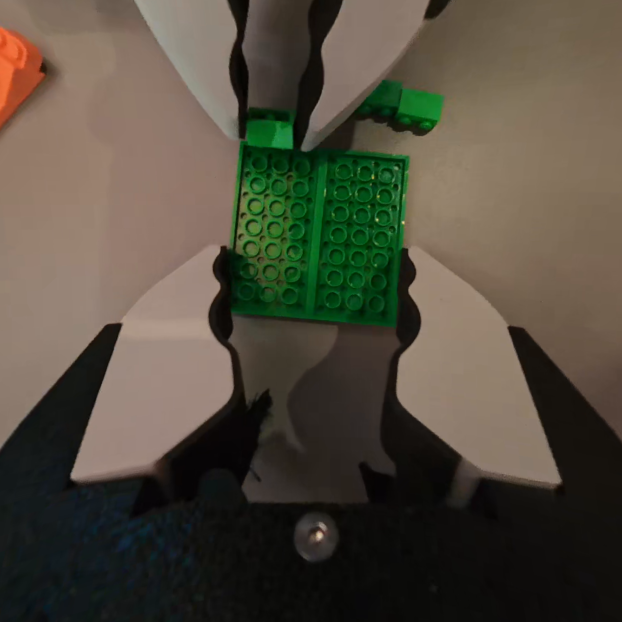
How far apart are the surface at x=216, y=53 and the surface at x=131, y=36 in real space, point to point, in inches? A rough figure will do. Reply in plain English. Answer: ~3 inches
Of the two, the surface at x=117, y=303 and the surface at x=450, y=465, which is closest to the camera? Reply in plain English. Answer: The surface at x=450, y=465 is in front.
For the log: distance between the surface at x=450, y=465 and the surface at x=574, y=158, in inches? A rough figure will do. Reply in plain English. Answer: Looks like 5 inches.
